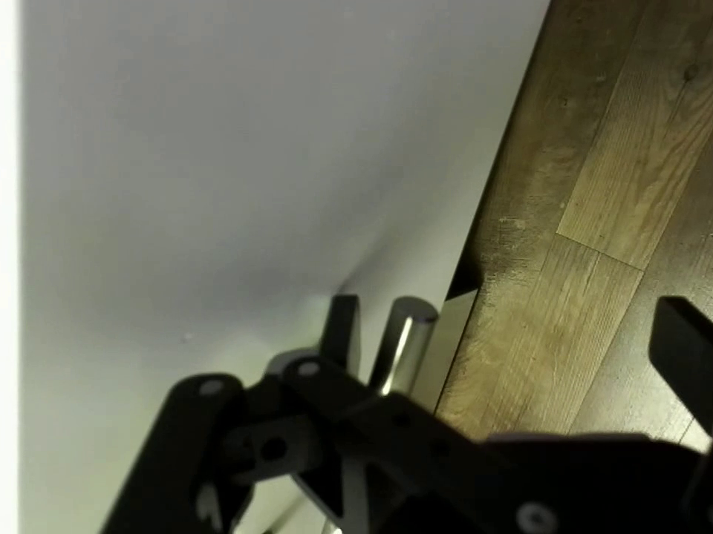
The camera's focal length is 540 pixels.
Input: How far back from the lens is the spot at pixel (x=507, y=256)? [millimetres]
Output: About 991 mm from the camera.
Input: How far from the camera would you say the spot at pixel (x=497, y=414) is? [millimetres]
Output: It's 1070 mm away.
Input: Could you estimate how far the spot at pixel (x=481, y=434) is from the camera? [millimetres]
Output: It's about 1105 mm away.
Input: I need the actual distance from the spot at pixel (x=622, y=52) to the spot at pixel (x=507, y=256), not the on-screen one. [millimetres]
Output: They're about 386 mm apart.
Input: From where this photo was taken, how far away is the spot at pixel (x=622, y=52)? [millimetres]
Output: Around 804 mm.
